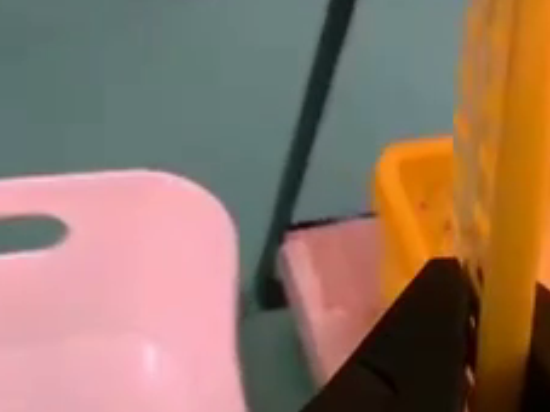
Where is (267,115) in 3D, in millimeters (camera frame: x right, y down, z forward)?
(-2, -36, 316)

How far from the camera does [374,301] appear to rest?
0.765 feet

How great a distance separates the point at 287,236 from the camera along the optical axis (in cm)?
24.7

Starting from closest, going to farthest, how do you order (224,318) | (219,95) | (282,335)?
(224,318) → (282,335) → (219,95)

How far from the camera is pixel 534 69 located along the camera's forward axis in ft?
0.233

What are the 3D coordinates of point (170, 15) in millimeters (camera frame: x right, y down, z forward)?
(-42, -80, 338)

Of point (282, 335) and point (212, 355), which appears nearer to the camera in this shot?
point (212, 355)

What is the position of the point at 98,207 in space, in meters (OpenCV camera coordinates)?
(-0.044, 0.000, 0.212)

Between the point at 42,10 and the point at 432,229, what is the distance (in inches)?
8.21

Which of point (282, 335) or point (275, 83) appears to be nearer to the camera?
point (282, 335)

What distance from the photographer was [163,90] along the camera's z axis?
0.316 metres

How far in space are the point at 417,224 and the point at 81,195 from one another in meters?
0.086

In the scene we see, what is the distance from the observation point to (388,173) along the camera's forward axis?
192mm

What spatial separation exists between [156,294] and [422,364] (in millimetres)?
150

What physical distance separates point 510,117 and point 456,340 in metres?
0.023

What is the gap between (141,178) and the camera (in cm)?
21.1

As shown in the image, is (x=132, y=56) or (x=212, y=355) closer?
(x=212, y=355)

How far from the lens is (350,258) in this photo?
9.51 inches

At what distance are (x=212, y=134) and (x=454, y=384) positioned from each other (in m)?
0.245

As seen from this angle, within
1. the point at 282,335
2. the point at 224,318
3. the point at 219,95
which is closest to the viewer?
the point at 224,318

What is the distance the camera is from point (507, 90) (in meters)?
0.073

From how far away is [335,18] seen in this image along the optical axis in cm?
18.0

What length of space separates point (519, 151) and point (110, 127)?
246 mm
